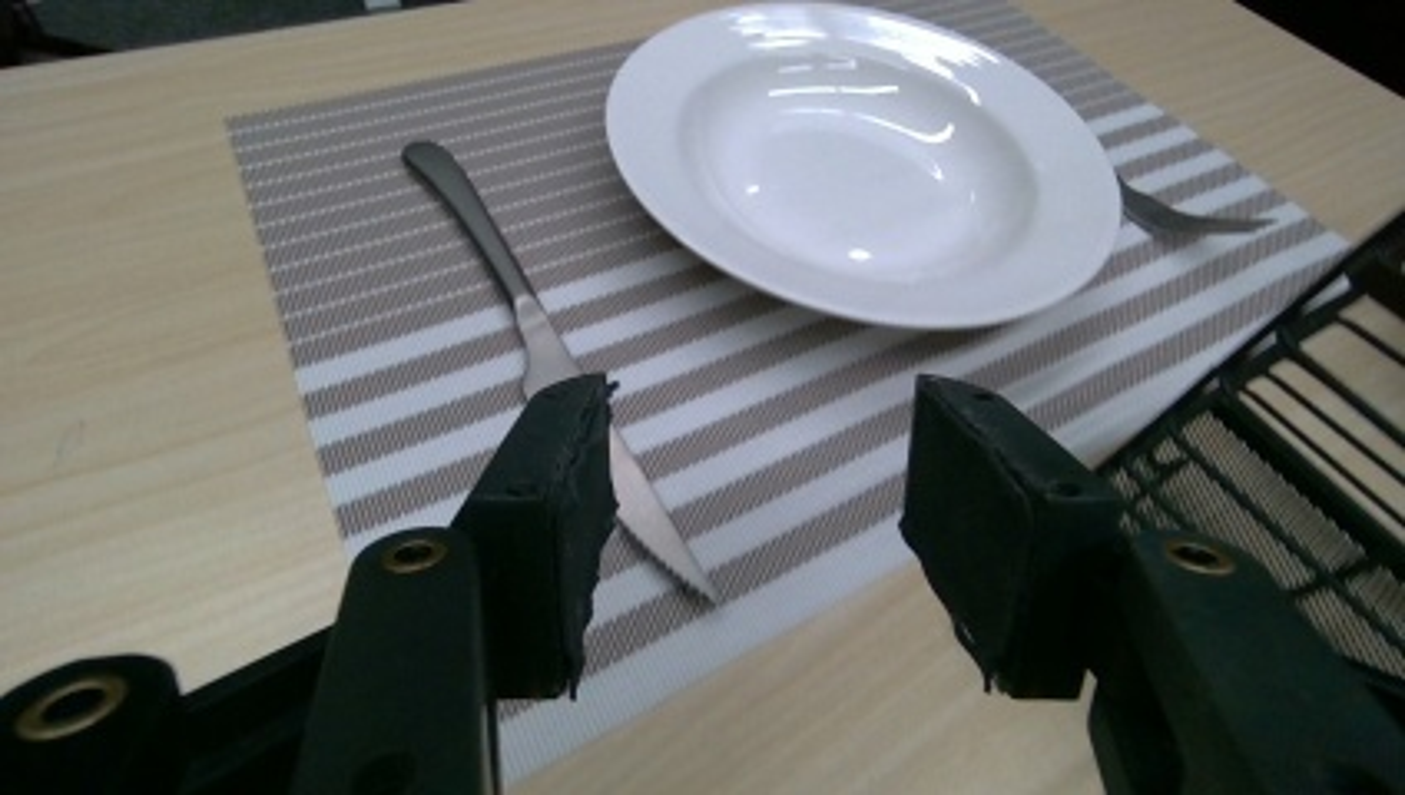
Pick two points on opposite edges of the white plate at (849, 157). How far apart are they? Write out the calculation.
True size ≈ 20.6 cm
Edge pixels: (611, 88), (1112, 238)
Apparent size = √((1112 - 611)² + (238 - 88)²) = 523 px
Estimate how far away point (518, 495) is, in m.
0.075
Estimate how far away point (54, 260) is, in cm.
25.7
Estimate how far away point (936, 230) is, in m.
0.306
